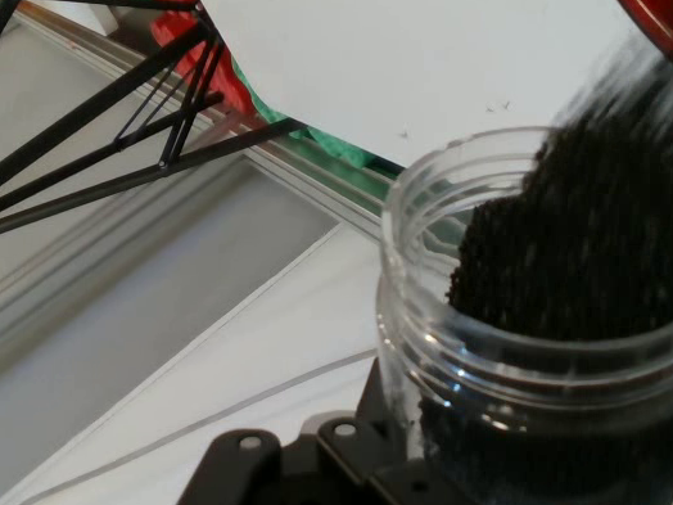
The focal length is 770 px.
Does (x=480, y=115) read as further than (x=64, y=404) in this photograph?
No

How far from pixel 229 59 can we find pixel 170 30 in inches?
7.44

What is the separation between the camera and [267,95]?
2.666 ft

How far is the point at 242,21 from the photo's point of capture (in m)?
0.723

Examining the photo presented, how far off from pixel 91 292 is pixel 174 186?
0.190 metres

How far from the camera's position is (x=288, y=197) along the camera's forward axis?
1088 mm

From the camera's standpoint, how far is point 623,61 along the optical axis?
34.3 cm

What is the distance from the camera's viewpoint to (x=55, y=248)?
117.1cm

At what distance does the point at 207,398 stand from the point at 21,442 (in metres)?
0.241

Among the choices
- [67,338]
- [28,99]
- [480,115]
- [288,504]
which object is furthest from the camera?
[28,99]

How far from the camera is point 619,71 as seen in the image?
35.0 cm

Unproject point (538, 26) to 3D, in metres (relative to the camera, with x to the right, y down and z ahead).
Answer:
(0.098, -0.109, 0.375)

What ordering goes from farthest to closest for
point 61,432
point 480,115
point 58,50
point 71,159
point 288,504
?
1. point 58,50
2. point 71,159
3. point 61,432
4. point 480,115
5. point 288,504

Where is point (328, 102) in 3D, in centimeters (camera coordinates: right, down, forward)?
(-0.7, -13.2, 68.0)

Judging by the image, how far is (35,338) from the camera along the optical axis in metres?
1.062

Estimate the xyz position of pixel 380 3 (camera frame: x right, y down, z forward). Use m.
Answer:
(0.028, -0.156, 0.487)

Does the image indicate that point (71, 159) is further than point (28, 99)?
No

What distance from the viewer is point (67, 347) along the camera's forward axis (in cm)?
102.1

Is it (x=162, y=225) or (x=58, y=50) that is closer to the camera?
(x=162, y=225)

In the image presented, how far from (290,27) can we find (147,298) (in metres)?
0.517

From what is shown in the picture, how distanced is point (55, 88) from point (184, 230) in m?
0.727

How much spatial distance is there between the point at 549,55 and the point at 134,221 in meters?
0.859

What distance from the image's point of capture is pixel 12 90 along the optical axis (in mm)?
1753
